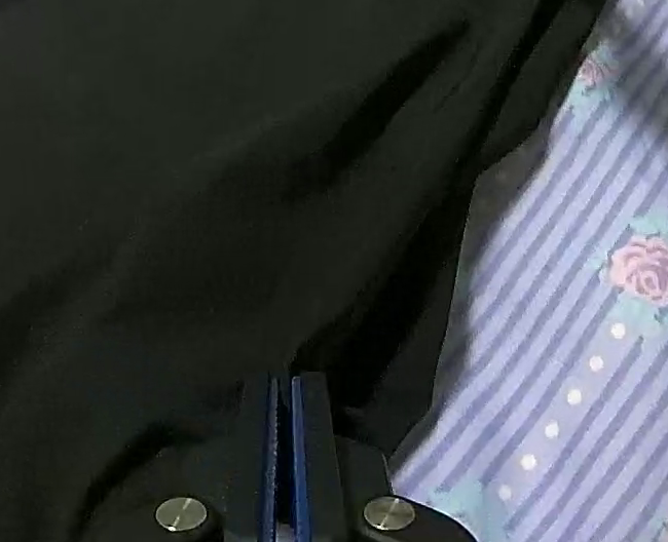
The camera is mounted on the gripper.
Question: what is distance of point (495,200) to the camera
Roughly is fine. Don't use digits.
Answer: one hundred fifty-five millimetres

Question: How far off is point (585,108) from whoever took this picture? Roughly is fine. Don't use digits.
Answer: one hundred sixty-three millimetres

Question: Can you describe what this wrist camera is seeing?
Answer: A large piece of dark, wrinkled fabric fills most of the view, lying over a lilac striped cloth with pink roses and pale dots on the right. The gripper's two black jaws with blue inner edges reach in from the bottom, over the dark fabric.

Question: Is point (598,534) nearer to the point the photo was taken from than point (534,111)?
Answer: yes

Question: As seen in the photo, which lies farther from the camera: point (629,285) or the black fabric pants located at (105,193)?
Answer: the black fabric pants located at (105,193)

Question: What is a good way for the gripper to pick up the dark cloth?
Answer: Pinch a raised fold or loose edge of it and lift gently, without catching the cloth underneath.

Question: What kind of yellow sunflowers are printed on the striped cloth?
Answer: The flowers printed on it are not yellow sunflowers but pink roses.

